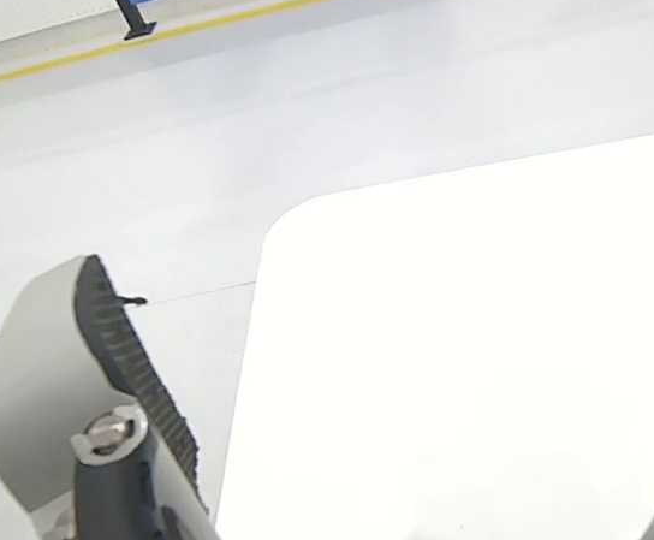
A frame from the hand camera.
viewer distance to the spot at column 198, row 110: 2253 mm
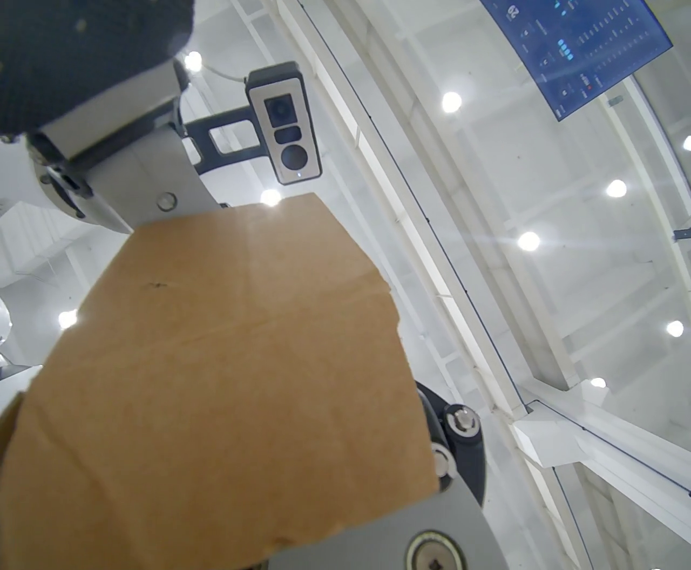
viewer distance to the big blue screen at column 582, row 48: 1700 mm
